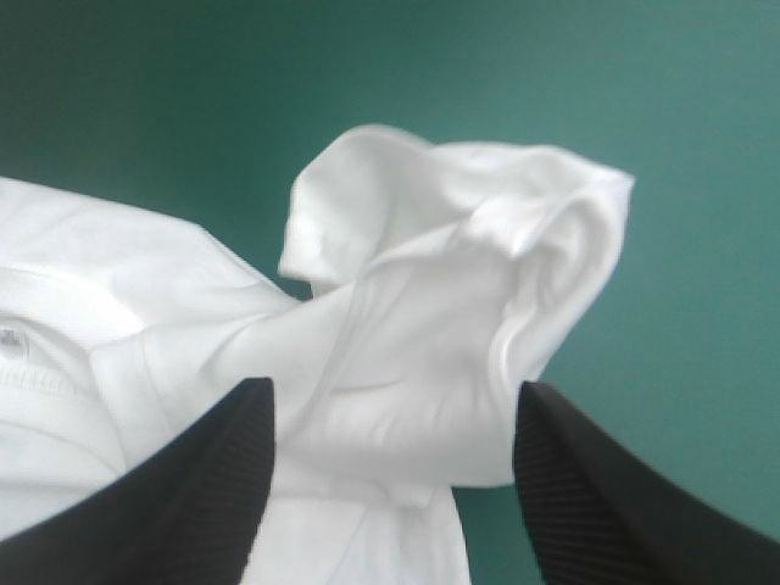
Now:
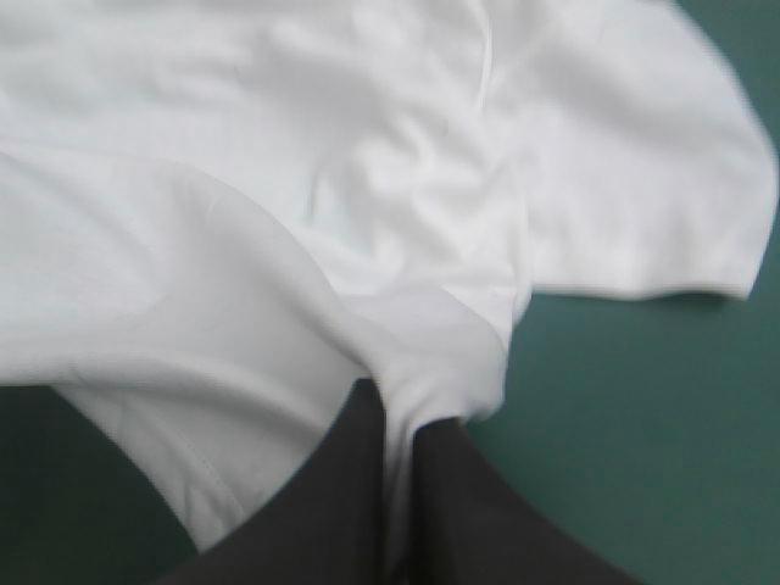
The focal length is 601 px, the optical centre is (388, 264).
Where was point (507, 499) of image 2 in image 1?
on the gripper
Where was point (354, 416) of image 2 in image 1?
on the gripper
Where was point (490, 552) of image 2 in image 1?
on the gripper
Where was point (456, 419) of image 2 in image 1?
on the gripper
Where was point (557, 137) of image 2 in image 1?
[479, 172]
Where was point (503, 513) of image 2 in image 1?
on the gripper
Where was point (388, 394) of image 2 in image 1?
moved
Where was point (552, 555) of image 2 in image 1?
on the gripper
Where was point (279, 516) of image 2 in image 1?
on the gripper
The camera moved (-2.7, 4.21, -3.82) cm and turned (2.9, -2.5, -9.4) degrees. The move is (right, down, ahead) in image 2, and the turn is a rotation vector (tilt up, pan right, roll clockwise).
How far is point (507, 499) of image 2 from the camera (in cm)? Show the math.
Same point in image 1: it moves with the camera, so can't triangulate
Depth ≈ 7.8 cm
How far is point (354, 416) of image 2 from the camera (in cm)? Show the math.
Same point in image 1: it moves with the camera, so can't triangulate
Depth ≈ 10.0 cm
